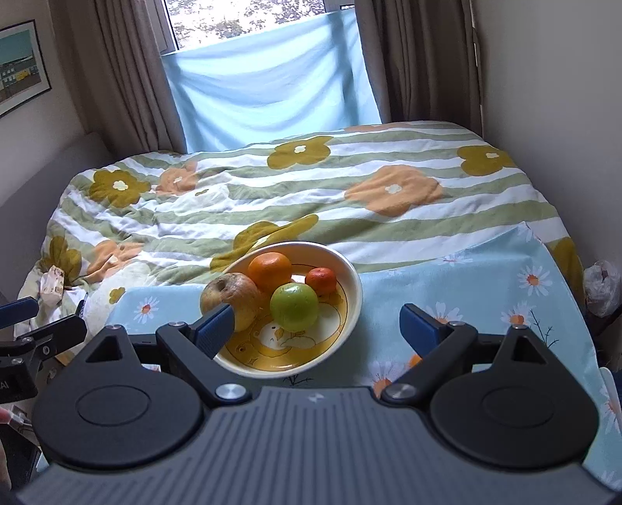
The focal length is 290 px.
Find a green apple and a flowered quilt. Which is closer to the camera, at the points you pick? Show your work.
Green apple: pixel (294, 305), depth ≈ 30.3 cm
Flowered quilt: pixel (393, 195), depth ≈ 80.8 cm
Compare the depths: 30.3 < 80.8
Closer: green apple
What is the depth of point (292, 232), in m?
0.745
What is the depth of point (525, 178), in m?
0.685
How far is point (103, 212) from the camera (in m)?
1.009
